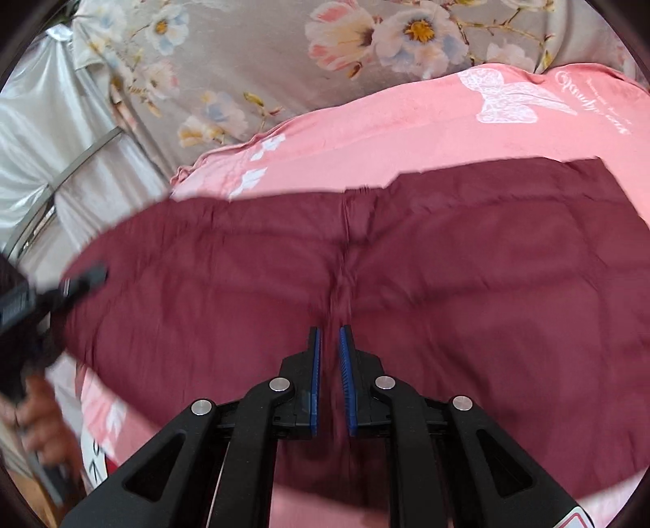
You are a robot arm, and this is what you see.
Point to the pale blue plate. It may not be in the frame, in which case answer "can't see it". can't see it
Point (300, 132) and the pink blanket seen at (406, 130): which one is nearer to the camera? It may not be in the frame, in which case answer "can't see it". the pink blanket seen at (406, 130)
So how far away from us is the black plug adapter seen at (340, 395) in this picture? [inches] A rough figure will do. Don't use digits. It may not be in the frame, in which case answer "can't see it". can't see it
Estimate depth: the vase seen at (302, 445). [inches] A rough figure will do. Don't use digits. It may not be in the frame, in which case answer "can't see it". can't see it
